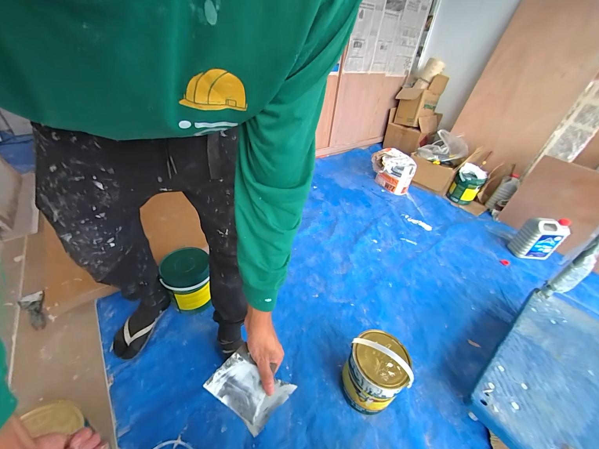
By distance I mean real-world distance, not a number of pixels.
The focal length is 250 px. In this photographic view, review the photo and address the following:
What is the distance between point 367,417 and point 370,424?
0.020 m

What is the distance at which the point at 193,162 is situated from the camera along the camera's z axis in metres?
0.532

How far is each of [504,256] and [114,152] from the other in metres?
1.855

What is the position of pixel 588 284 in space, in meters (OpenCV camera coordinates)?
(1.593, 0.332, 1.395)

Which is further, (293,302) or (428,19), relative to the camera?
(428,19)

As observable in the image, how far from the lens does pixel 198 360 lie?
84.9 centimetres

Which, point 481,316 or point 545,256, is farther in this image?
point 545,256

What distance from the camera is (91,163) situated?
485 mm

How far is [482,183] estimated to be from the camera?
167.5 cm

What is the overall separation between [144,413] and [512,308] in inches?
58.86

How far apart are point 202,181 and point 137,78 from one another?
0.349 meters

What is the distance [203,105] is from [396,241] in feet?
4.557

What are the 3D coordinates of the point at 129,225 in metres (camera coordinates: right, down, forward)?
(-0.422, 0.001, 0.629)

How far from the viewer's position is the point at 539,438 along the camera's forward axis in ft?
1.995

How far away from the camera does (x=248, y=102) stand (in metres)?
0.259

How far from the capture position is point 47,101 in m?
0.240

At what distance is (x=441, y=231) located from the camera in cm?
164.1

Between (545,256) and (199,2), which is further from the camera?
(545,256)

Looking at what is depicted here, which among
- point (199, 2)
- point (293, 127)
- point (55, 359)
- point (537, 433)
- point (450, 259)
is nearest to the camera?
point (199, 2)

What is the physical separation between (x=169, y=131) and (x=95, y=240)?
1.406 ft

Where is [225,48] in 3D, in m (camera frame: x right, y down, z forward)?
(-0.062, -0.148, 0.213)

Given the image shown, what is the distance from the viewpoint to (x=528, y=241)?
1.378 metres

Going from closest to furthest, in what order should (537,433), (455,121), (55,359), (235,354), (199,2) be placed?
(199,2)
(235,354)
(537,433)
(55,359)
(455,121)
